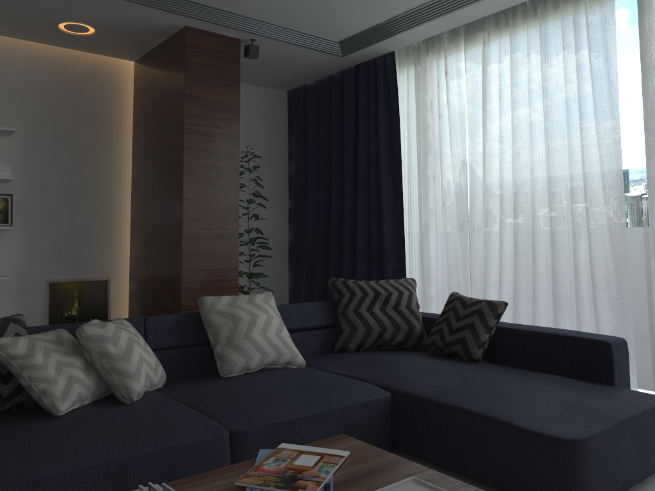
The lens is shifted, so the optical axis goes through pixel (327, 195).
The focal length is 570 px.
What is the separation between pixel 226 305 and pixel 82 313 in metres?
2.23

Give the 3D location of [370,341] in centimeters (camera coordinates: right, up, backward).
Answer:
(25, -87, -338)

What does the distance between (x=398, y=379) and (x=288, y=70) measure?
10.7ft

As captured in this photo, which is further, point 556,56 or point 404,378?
point 556,56

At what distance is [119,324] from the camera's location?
255 centimetres

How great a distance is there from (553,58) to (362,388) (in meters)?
2.46

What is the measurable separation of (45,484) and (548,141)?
3.21 meters

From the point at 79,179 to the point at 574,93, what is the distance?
12.5 feet

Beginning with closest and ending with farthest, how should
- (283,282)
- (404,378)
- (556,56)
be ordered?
(404,378), (556,56), (283,282)

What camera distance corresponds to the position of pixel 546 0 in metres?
3.70

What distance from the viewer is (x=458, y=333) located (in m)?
3.14

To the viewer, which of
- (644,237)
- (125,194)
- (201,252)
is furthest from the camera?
(125,194)

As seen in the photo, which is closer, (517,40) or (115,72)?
(517,40)

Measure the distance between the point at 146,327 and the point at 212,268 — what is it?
1.30 metres

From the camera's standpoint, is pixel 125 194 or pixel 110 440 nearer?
pixel 110 440

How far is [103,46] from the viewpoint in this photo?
4527 millimetres

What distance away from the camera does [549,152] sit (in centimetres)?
362

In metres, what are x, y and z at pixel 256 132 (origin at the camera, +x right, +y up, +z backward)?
(-0.71, 0.62, -5.64)

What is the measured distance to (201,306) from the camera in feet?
9.63

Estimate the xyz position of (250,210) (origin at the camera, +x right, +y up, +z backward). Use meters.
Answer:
(-0.76, -0.15, -5.54)

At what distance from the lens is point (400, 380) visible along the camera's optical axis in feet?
8.79

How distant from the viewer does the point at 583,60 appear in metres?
3.49

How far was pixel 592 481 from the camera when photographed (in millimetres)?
1968
